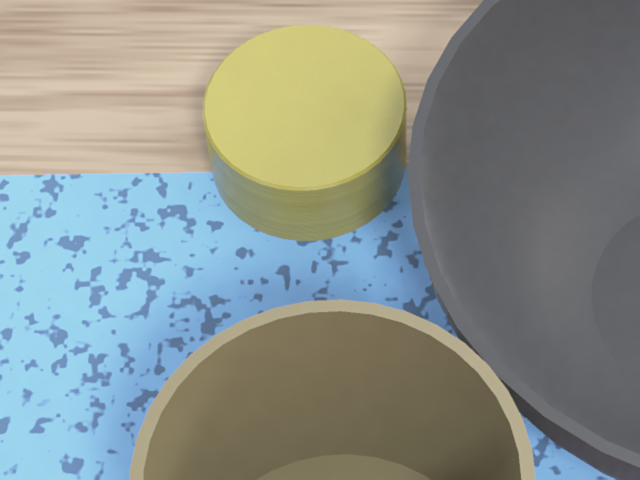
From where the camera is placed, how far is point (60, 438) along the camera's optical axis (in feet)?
1.506

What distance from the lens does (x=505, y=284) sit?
0.458 metres

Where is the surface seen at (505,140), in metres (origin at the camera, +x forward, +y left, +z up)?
(0.468, -0.051, 0.027)

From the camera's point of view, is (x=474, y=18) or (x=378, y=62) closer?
(x=474, y=18)

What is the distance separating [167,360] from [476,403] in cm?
11.5

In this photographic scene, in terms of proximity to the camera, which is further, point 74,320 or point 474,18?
point 74,320

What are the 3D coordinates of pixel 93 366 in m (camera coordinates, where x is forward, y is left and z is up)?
(0.470, 0.063, -0.035)

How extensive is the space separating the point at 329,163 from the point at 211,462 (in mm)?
96

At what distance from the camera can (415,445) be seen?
432mm

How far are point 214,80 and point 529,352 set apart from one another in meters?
0.120

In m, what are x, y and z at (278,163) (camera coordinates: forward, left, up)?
(0.469, 0.011, 0.021)

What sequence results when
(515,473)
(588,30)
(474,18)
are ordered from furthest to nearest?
(588,30) → (474,18) → (515,473)

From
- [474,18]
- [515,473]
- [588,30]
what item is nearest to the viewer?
[515,473]

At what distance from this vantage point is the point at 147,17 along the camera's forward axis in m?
0.536

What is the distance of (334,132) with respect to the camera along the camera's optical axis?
47.4 centimetres

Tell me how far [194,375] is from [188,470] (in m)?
0.037

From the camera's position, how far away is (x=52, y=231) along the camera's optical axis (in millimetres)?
494

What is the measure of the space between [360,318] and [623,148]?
137 millimetres

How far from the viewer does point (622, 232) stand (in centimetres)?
48.1

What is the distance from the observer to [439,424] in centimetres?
41.3

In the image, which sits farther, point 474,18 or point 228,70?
point 228,70

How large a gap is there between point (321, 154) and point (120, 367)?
0.266 feet

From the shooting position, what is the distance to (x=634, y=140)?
1.600 ft
